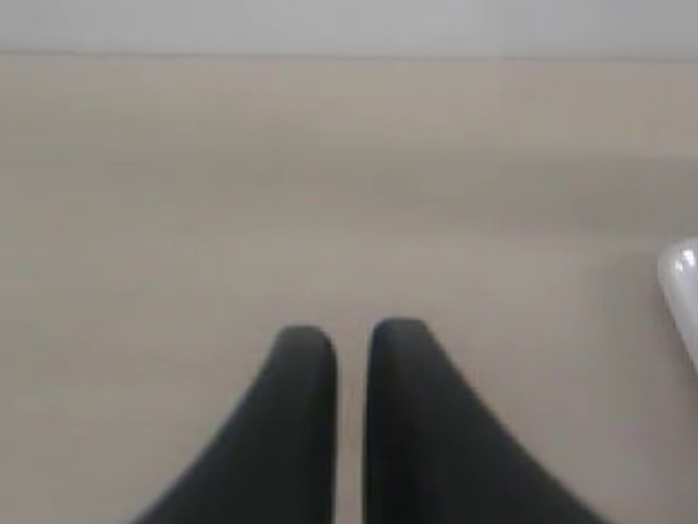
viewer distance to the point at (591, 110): 24.8 in
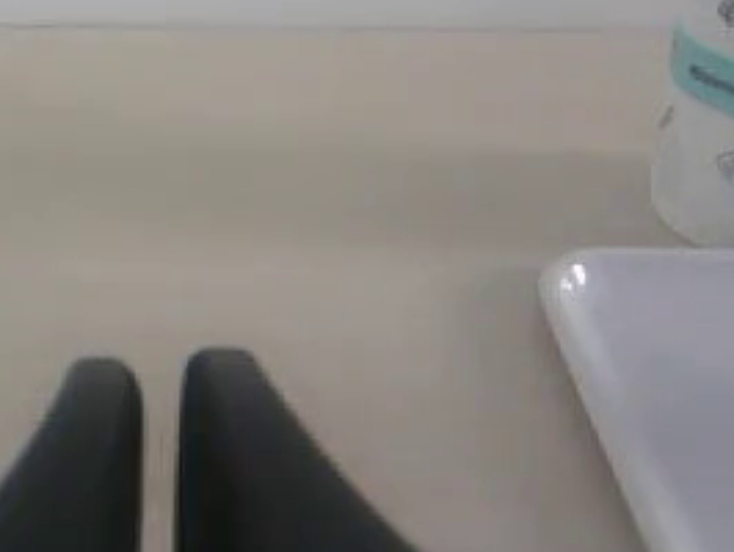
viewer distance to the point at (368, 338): 18.7 in
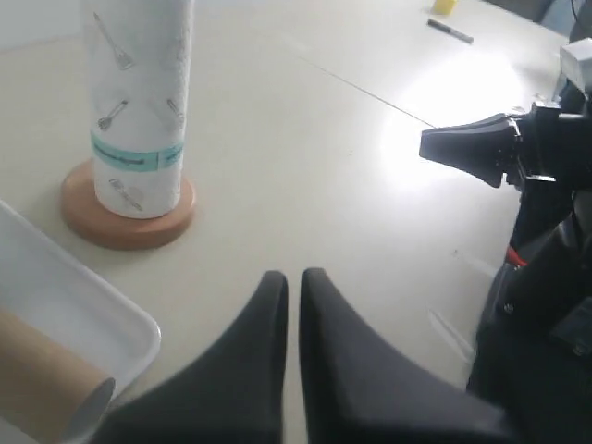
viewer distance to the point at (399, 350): 16.7 in
